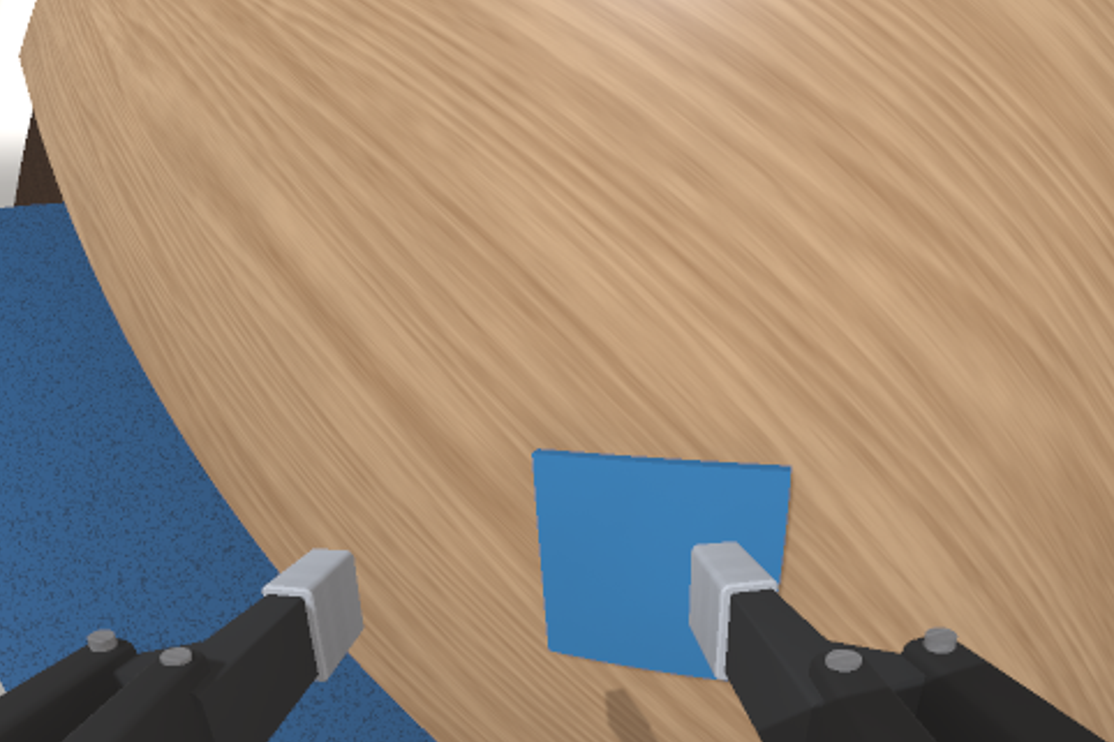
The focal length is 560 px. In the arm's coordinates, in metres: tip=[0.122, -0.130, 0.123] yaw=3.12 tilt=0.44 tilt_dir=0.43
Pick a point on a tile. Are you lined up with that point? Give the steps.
Tile: at (643, 546)
Going straight down, the gripper lands at: (653, 433)
Error right in the image ~ -0.001 m
Error up in the image ~ -0.046 m
Image right, in the arm's axes = (cos(yaw), sin(yaw)) = (cos(3.12), sin(3.12)) = (-1.000, 0.022)
Image up, in the arm's axes = (-sin(yaw), cos(yaw)) = (-0.022, -1.000)
Move = error right * image right + error up * image up = -0.001 * (-1.000, 0.022) + (-0.046) * (-0.022, -1.000) = (0.002, 0.046) m
New position = tip + move = (0.122, -0.130) + (0.002, 0.046) = (0.124, -0.084) m
Distance to move = sqrt(0.002**2 + 0.046**2) = 0.046 m
Lined up (within 0.02 m)? 0.046 >= 0.02, so no
